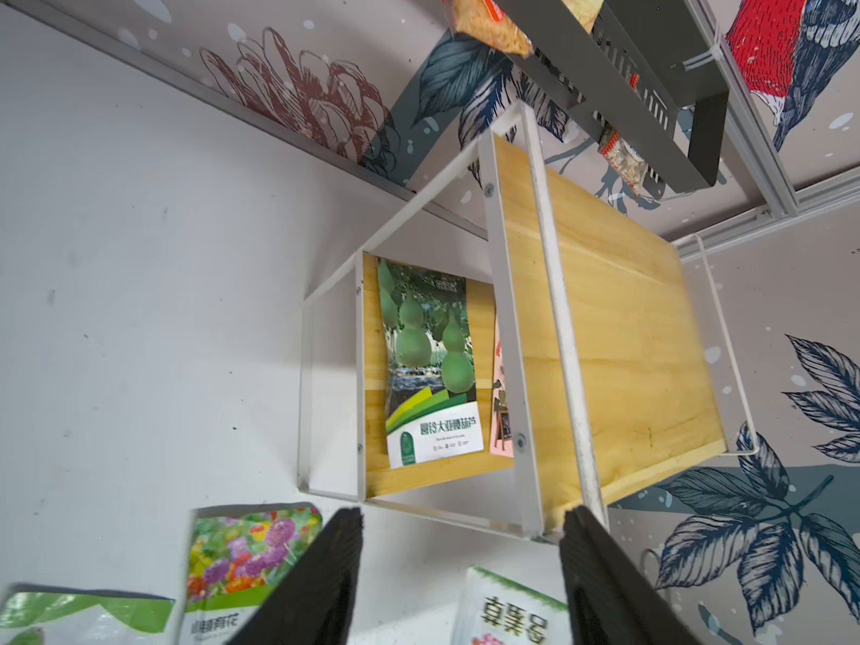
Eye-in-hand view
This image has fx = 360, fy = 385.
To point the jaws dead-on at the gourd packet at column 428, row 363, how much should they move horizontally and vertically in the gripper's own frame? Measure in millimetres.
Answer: left: 34mm, down: 109mm
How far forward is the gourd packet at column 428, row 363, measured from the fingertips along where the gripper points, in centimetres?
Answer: 23.2cm
